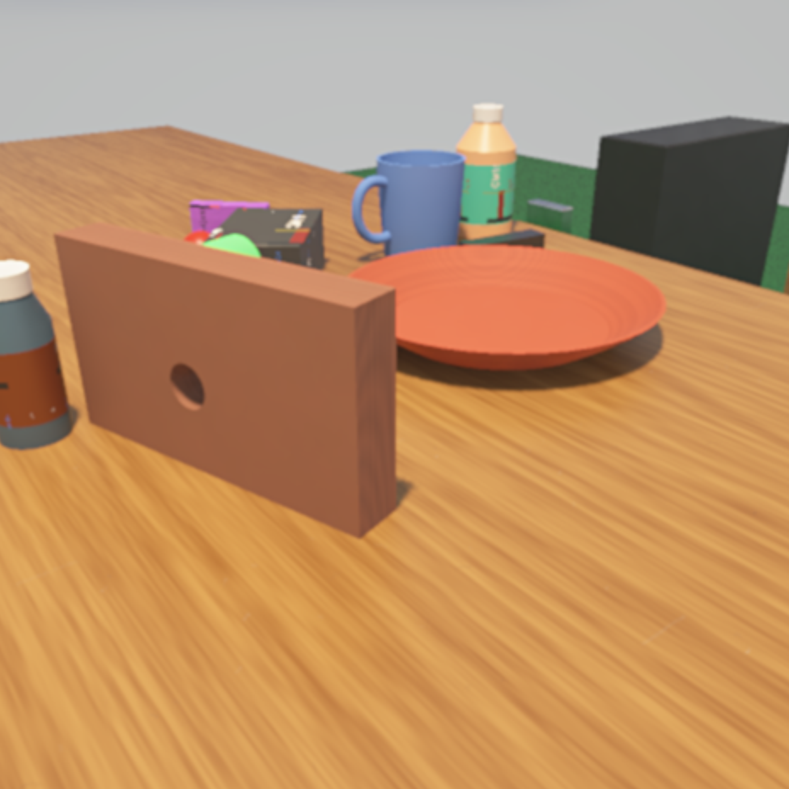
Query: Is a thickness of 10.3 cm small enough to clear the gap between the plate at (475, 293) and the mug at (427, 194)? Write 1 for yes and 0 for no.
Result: 0
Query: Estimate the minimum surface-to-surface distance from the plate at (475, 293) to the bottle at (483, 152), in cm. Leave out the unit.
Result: 13.1
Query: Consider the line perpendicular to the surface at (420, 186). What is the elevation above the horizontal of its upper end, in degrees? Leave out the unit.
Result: 3
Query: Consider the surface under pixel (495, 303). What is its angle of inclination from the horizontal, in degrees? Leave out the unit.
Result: 0
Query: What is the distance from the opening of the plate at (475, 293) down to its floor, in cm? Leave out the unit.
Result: 2.6
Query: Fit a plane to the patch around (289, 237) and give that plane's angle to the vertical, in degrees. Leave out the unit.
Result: 90
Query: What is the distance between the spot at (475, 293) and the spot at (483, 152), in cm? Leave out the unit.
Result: 20.6
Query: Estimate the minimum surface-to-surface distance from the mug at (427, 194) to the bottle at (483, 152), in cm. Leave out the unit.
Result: 3.2
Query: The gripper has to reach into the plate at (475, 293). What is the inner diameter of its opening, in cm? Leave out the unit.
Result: 24.0
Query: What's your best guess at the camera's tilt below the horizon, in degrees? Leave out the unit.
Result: 26
